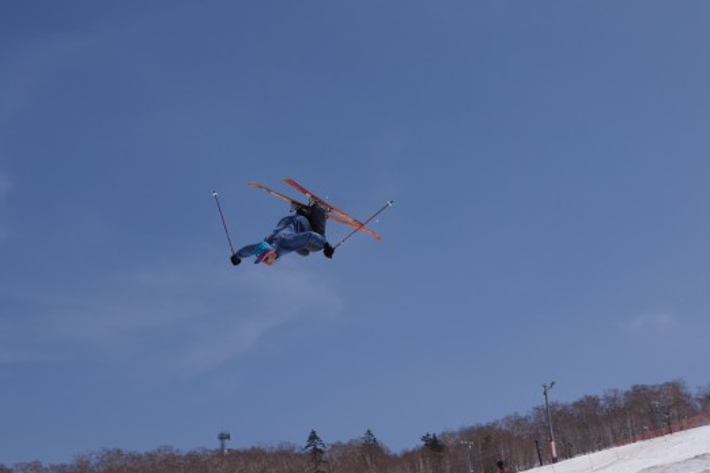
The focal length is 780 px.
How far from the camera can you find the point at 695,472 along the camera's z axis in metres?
12.6

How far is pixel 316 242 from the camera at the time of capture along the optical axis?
70.5 feet

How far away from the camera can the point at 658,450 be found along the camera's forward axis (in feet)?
115

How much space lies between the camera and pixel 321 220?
21.9m

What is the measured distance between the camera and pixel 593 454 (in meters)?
45.0

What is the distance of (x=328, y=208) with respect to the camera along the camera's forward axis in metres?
22.3
